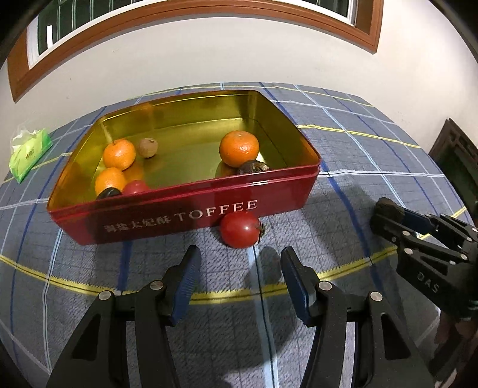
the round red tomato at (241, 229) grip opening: 1.2 inches
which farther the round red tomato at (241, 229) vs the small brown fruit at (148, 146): the small brown fruit
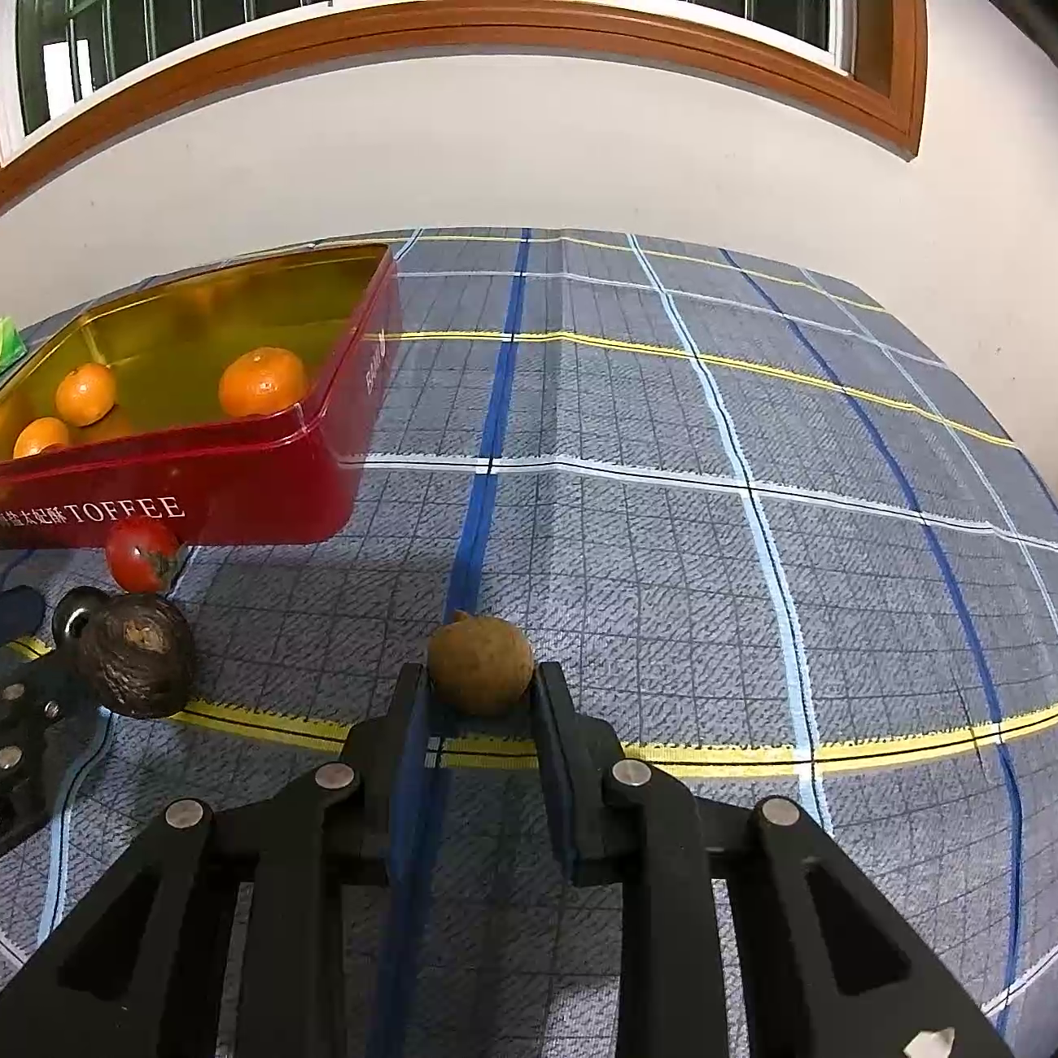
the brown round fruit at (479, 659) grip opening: 1.0 inches
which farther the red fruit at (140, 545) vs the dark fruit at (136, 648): the red fruit
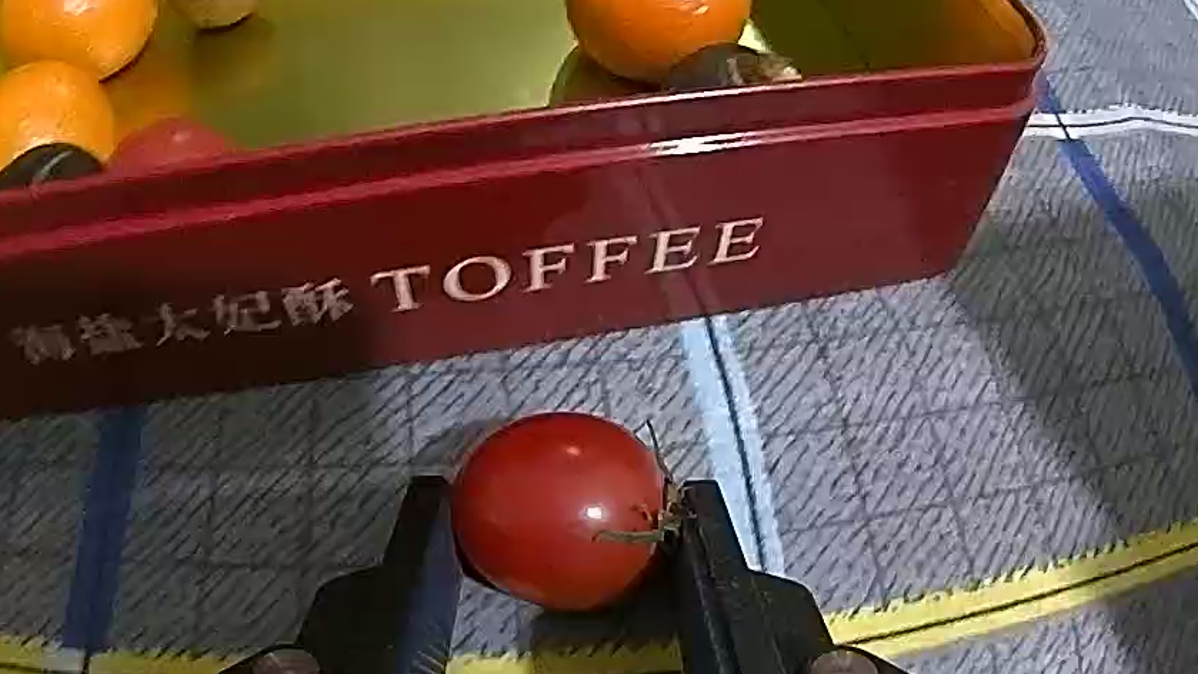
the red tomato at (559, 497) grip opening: 1.1 inches
